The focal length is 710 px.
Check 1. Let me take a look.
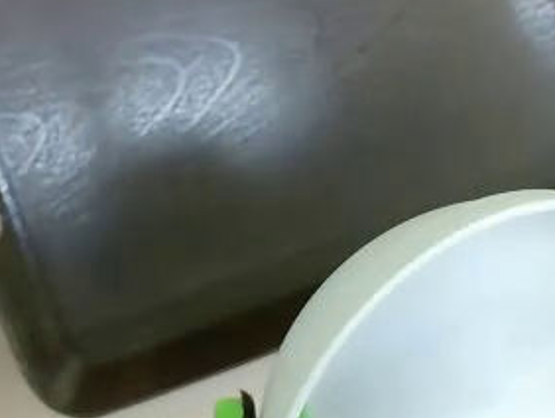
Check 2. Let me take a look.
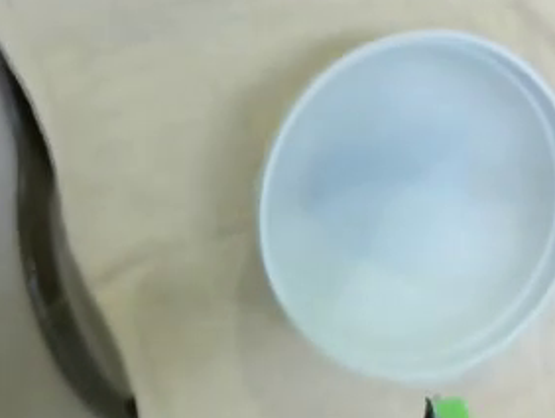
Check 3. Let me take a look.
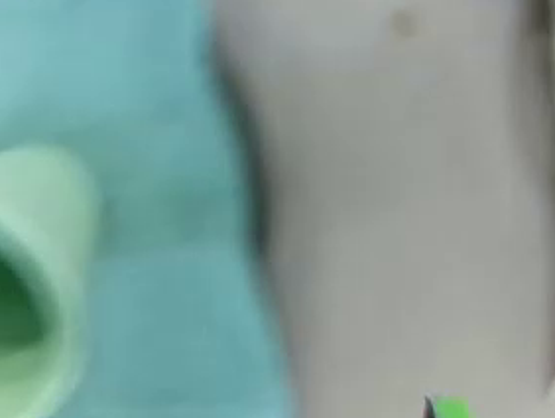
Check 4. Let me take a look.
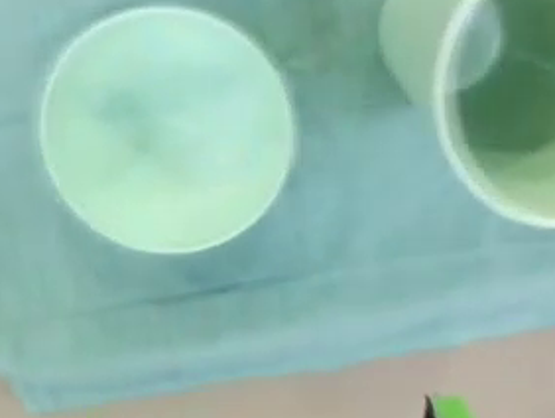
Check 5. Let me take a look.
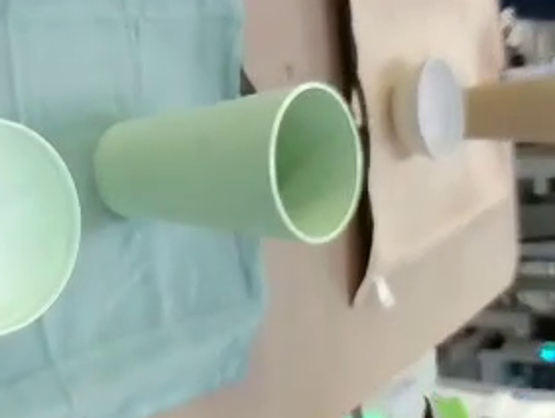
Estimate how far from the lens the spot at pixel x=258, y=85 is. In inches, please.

About 24.2in.

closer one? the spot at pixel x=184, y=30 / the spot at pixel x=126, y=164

The spot at pixel x=126, y=164.

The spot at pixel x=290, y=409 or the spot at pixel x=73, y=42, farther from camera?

The spot at pixel x=290, y=409.

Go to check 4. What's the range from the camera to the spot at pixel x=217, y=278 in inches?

About 15.0in.

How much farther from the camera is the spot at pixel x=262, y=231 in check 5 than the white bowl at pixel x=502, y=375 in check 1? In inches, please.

8.7in.

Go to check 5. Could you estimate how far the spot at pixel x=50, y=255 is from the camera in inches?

About 15.6in.

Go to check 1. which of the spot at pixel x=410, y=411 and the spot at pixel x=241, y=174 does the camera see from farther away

The spot at pixel x=241, y=174.

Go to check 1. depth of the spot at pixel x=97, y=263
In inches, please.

About 14.6in.

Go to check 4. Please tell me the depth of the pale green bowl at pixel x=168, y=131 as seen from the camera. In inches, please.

About 13.4in.

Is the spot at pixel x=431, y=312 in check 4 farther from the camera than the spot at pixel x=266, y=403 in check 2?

Yep.

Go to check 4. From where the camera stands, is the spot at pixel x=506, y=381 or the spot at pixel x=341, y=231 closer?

The spot at pixel x=341, y=231.

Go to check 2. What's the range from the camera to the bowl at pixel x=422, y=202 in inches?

About 10.7in.

